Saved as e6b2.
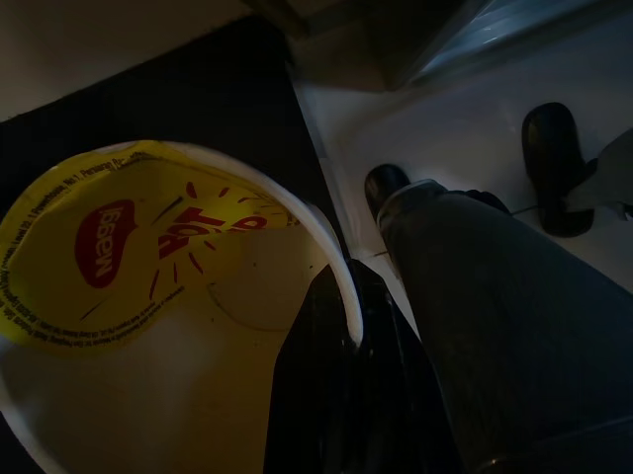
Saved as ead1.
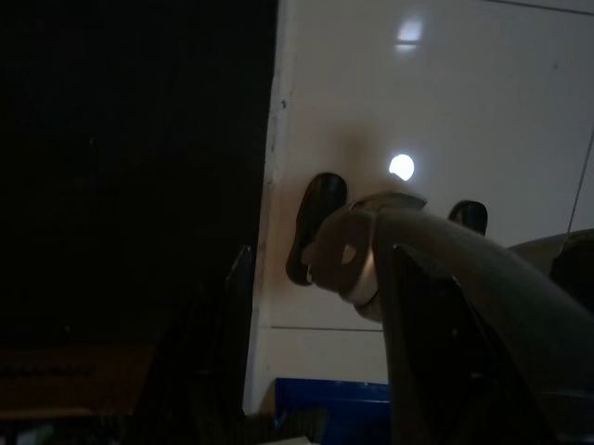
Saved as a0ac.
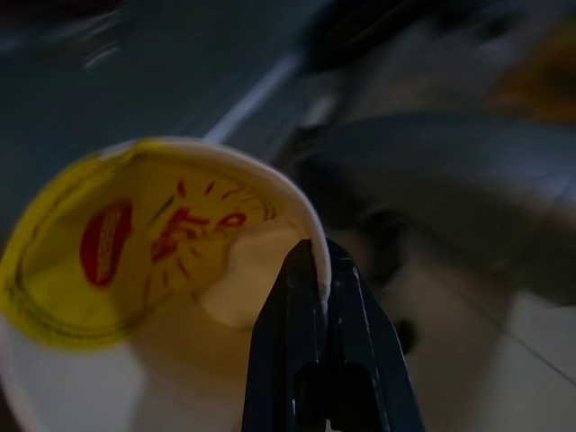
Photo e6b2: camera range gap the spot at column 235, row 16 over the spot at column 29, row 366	466 mm
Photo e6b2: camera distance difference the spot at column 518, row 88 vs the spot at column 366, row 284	490 mm
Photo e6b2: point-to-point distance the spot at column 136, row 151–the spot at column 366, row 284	49 mm
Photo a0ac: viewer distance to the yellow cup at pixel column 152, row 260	130 mm
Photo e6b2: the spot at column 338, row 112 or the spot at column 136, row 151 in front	the spot at column 136, row 151
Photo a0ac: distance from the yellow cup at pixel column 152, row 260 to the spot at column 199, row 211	26 mm
